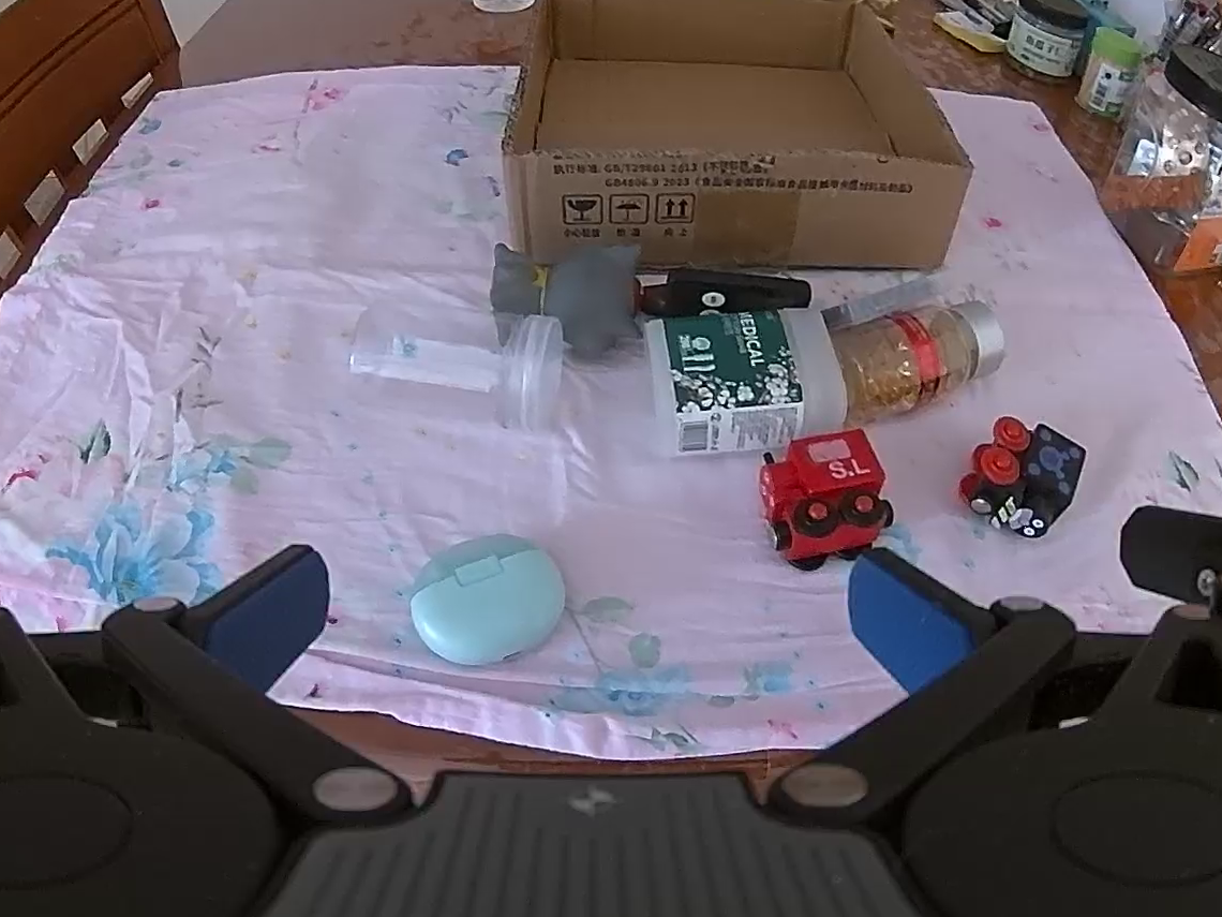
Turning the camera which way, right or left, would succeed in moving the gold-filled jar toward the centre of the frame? Right
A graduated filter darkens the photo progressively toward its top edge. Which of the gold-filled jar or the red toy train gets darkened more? The gold-filled jar
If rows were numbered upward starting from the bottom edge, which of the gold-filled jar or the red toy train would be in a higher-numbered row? The gold-filled jar
